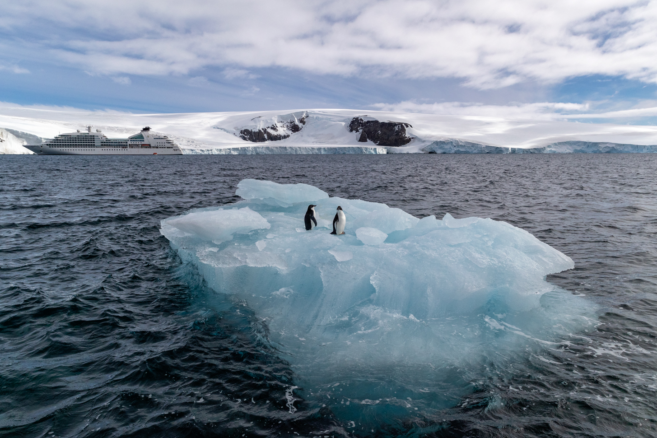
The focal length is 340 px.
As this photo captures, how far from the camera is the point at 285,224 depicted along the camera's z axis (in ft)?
31.4

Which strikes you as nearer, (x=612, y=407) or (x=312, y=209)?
(x=612, y=407)

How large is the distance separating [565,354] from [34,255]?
36.6ft

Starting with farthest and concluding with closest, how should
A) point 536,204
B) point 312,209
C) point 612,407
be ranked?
1. point 536,204
2. point 312,209
3. point 612,407

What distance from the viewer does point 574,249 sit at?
8953 mm

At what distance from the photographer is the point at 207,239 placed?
27.1 feet

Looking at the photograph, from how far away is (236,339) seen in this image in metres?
5.05

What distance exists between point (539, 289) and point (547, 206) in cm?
1179

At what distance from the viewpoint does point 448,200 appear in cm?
1705

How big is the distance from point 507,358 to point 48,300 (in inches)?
300

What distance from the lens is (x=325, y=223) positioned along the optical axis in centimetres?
981

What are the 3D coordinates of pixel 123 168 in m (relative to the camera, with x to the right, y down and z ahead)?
(-23.24, -5.73, 38.20)

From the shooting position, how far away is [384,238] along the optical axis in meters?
7.12

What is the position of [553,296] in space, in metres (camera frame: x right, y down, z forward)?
(4.26, 1.48, 6.33)

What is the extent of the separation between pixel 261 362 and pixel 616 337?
5.28 m

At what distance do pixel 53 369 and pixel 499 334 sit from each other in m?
6.12

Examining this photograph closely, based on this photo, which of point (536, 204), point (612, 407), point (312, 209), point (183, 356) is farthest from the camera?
point (536, 204)

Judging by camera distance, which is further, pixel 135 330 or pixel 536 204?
pixel 536 204

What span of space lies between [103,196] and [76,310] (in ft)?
45.9

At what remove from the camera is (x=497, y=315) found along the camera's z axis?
5473 millimetres

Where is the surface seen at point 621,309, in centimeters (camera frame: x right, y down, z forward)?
(509, 158, 580)

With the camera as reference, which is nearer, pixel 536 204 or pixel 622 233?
pixel 622 233

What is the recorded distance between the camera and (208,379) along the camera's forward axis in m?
4.22
